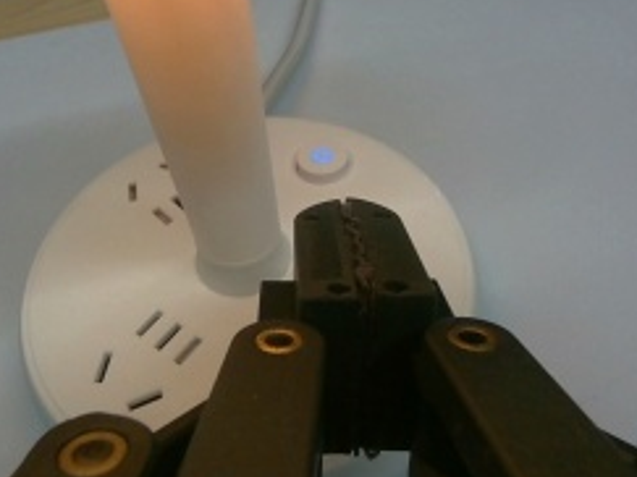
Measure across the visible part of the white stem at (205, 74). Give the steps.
Actual size: about 2.1 cm
Opposite edges: (141, 98), (255, 57)
Size in pixels = sqrt((255 - 141)^2 + (98 - 57)^2) = 121 px
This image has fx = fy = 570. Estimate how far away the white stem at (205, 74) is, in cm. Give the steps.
Distance = focal length * actual size / size in pixels = 570 * 2.1 / 121 = 9.9 cm
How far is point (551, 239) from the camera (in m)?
0.18
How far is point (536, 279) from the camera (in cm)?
17.1
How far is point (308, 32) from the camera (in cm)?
25.8
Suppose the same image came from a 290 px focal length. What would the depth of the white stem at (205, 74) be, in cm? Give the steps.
Distance = focal length * actual size / size in pixels = 290 * 2.1 / 121 = 5.0 cm
